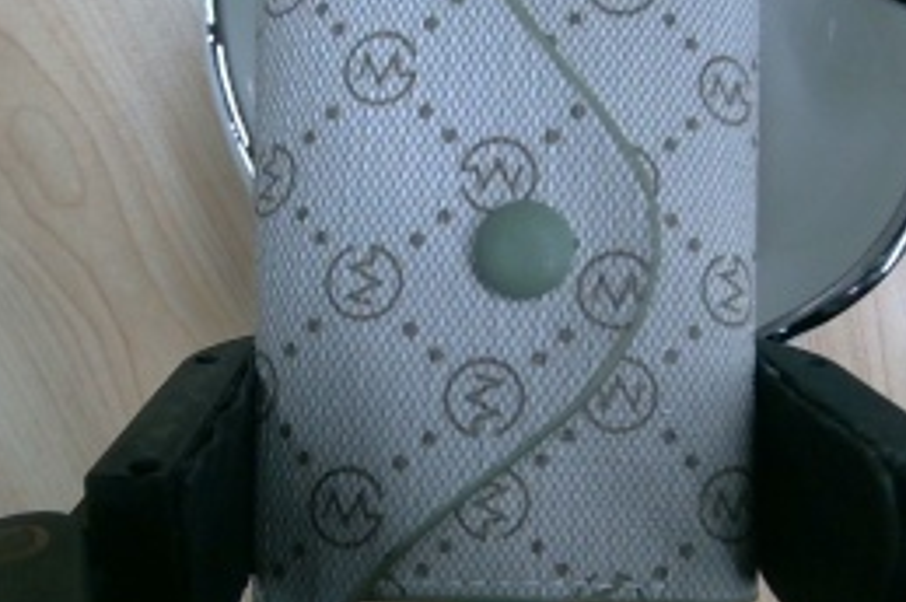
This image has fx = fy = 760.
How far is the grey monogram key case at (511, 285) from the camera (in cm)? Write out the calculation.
True size ≈ 5.3 cm
Endpoints: (260, 285), (750, 285)
Size in pixels = 750 - 260 = 490 px
Depth = focal length · true size / size in pixels = 760 · 5.3 / 490 = 8.2 cm
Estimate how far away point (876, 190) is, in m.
0.130
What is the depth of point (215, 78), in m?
0.127
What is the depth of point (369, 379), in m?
0.078
